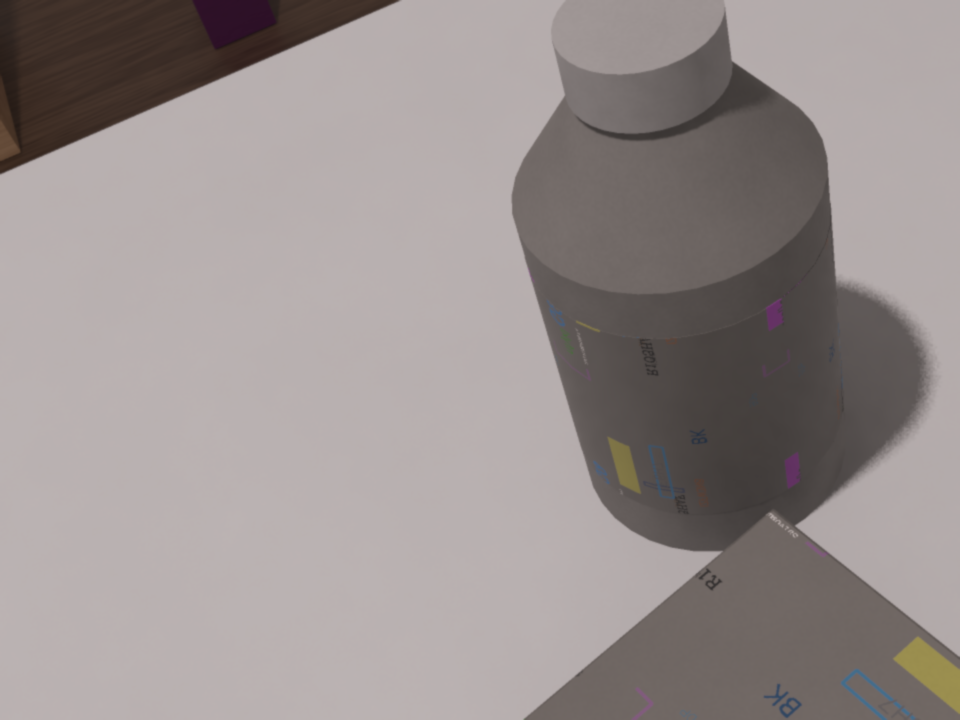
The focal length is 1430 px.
Question: What distance is the bottle at (685, 274) from the camera at? Answer in a sentence.
Answer: The bottle at (685, 274) sits about 25.3 centimeters away.

Question: checking depth order, the point at (852, 549) or the point at (811, 149) nearer the camera? Answer in a sentence.
Answer: Pretty sure it's the point at (811, 149).

Question: Depth estimate for the point at (720, 251), please. Answer in a sentence.
Answer: That's 25.2 centimeters.

Question: I'm trying to figure out if the point at (505, 476) or the point at (502, 117) is closer to the camera. Which? Answer in a sentence.
Answer: The point at (505, 476) is the nearer one.

Question: Range to the point at (629, 552)? Tell me briefly.
Answer: Roughly 32.1 centimeters.

Question: What's the camera's distance to the point at (662, 398)? Tell me briefly.
Answer: 27.7 centimeters or so.

Question: How much distance lies between the bottle at (685, 274) and the point at (629, 552), point to point? Tell me briefly.
Answer: About 9.0 centimeters.

